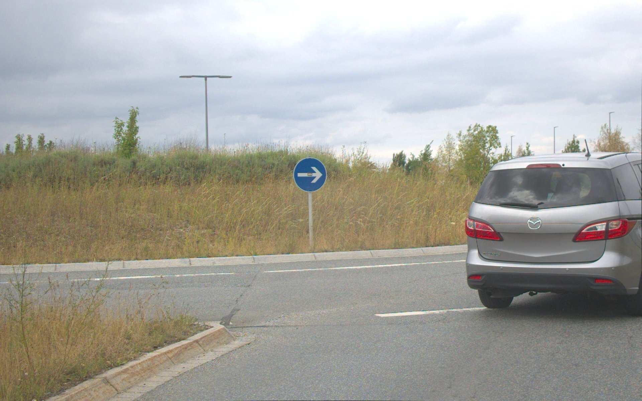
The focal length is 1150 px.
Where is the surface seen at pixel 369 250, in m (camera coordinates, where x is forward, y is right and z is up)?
(19.08, 0.85, -0.89)

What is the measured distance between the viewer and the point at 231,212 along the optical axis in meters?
22.0

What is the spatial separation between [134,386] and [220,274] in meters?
8.19

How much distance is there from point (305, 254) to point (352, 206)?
4.78 meters

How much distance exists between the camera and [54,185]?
24.0 meters

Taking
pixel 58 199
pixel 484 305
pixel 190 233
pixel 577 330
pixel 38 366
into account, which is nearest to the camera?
pixel 38 366

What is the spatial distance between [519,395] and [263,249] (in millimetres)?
11023

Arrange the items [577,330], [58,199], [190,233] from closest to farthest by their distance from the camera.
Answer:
[577,330]
[190,233]
[58,199]

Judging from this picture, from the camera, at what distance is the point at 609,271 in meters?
10.5

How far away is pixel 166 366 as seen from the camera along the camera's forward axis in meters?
8.60

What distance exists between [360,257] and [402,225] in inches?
151

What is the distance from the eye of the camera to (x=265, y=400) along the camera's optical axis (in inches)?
301

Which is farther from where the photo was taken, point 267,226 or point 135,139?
point 135,139

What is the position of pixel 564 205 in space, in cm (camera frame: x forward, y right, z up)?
(1143, 245, -8)

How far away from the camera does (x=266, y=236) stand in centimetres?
2079

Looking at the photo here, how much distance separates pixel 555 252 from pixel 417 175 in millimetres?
19102

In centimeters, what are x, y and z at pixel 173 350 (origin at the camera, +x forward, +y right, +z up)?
(916, -116, -122)

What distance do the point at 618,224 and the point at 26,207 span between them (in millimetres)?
14557

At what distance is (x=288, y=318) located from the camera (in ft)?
37.6

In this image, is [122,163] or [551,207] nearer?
[551,207]

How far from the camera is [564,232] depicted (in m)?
10.5

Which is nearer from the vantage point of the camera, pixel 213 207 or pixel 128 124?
pixel 213 207

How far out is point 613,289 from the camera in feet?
33.9
